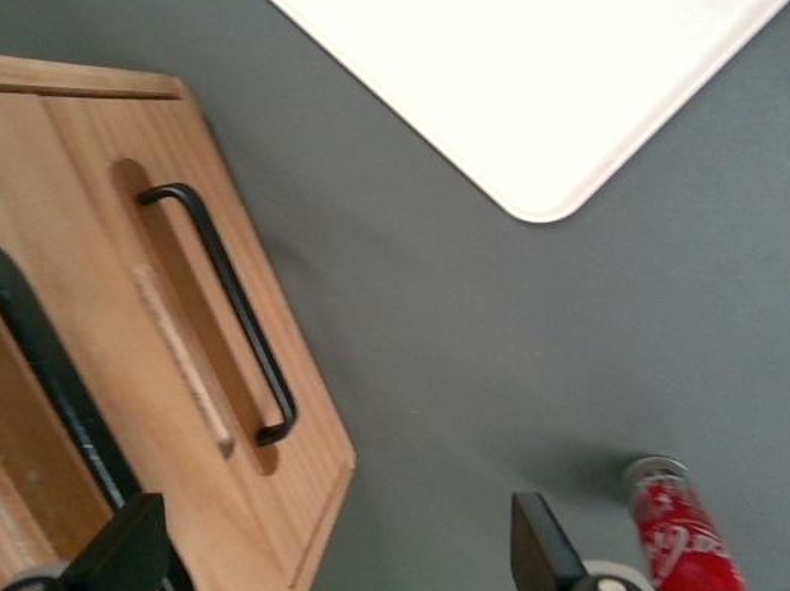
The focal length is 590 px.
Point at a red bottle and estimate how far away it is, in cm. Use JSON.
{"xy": [691, 565], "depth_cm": 36.7}
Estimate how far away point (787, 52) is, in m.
0.367
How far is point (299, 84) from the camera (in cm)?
43.2
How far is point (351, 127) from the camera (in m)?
0.435
